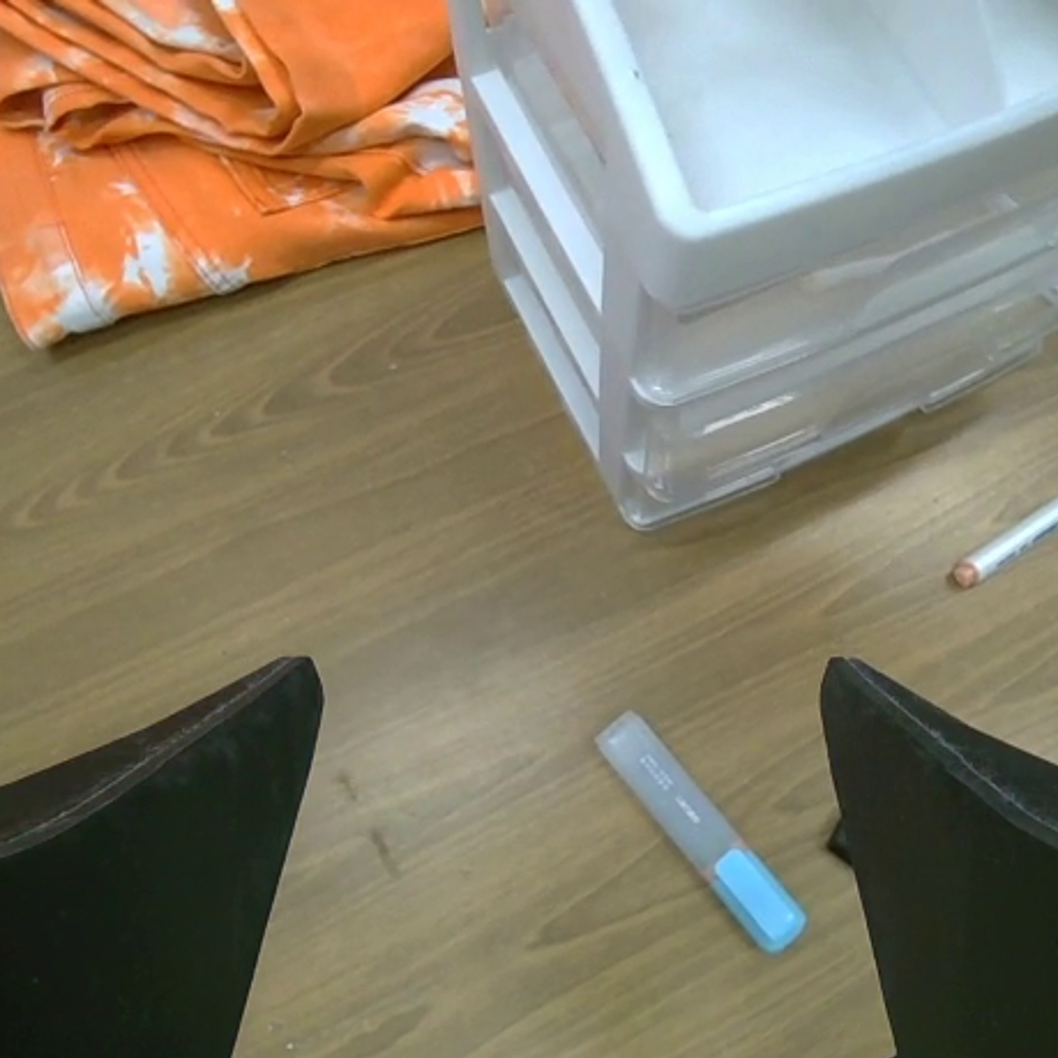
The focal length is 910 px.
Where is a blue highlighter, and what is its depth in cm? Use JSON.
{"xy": [637, 754], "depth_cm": 39.5}
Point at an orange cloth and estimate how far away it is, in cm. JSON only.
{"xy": [155, 150], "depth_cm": 45.7}
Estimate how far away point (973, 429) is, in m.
0.452
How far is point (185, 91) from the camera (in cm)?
43.5
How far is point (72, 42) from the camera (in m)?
0.431
